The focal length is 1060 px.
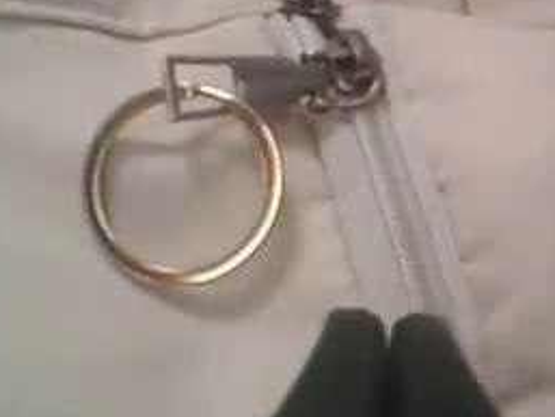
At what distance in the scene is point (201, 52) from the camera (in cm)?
17.8

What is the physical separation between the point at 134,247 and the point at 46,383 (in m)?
0.02

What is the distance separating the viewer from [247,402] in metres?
0.16

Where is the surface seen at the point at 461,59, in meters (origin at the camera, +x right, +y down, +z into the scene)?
(0.030, -0.024, 0.169)

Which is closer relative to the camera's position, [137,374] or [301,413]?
[301,413]

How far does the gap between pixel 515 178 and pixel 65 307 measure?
2.64 inches

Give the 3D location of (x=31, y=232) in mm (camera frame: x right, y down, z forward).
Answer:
(-35, 3, 158)

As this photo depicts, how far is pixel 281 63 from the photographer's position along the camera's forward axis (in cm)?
16.6

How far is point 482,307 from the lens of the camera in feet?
0.49

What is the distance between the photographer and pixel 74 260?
6.22 inches

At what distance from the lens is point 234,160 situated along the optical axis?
16.7 centimetres

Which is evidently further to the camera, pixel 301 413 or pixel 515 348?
pixel 515 348

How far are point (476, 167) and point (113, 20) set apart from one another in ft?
0.22

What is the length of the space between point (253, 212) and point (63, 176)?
2.9 centimetres

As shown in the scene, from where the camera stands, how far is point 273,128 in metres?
0.17

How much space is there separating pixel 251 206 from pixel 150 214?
0.01 meters

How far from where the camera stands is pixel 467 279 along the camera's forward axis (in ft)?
0.50

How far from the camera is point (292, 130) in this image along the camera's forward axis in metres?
0.17

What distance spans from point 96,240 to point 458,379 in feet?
0.25

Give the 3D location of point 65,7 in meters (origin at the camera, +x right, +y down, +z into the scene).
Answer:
(-0.034, -0.033, 0.176)
